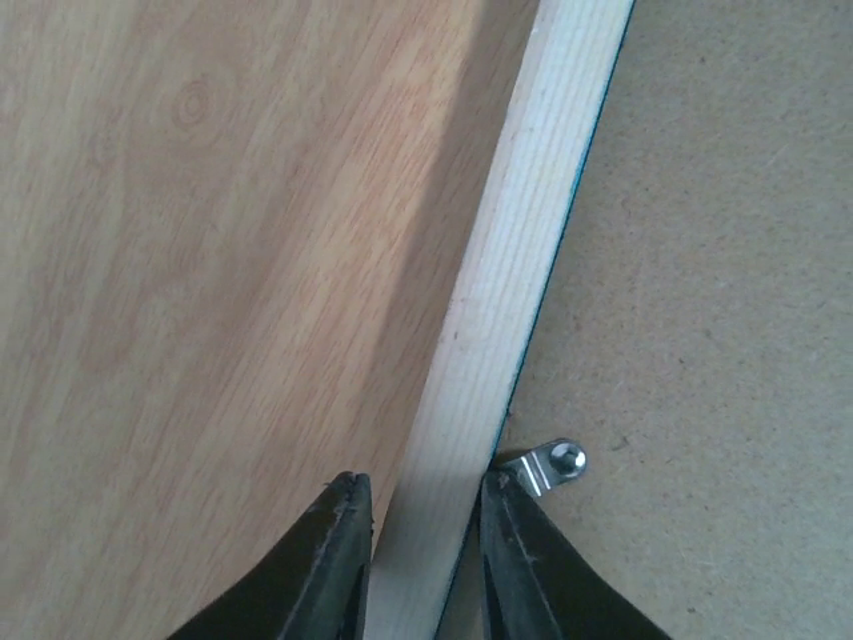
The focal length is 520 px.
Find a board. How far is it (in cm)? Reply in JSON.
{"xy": [576, 36], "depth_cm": 8.6}
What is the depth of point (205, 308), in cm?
12.8
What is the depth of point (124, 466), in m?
0.13
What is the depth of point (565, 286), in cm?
9.7
